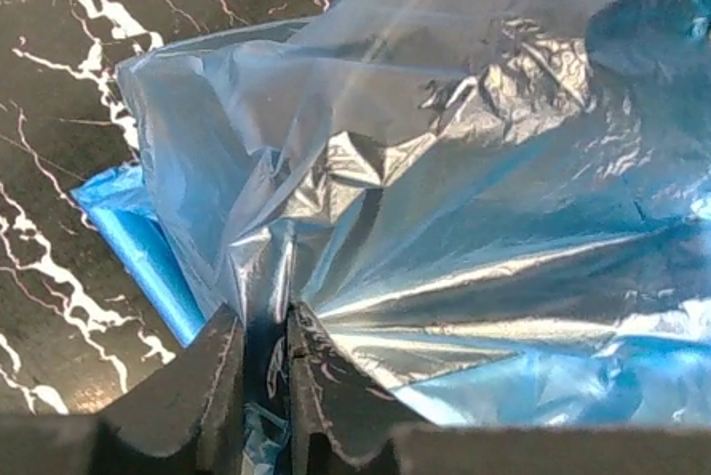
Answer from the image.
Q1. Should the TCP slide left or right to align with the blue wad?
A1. I'm going with right.

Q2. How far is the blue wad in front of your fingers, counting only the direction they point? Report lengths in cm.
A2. Around 1.6 cm forward.

